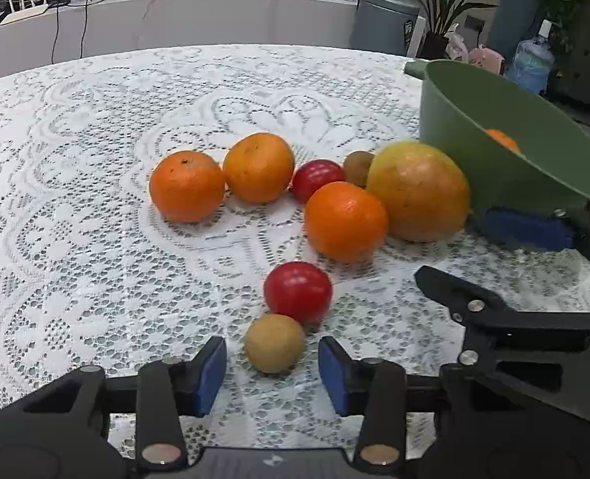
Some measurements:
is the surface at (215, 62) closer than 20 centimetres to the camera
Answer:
No.
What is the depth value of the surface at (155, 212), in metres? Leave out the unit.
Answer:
0.221
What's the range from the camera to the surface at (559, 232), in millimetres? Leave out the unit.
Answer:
163
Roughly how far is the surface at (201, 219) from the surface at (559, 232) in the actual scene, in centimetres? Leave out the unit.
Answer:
20.3
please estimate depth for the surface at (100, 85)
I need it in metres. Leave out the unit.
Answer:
0.335
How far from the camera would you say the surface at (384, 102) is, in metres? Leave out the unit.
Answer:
0.388
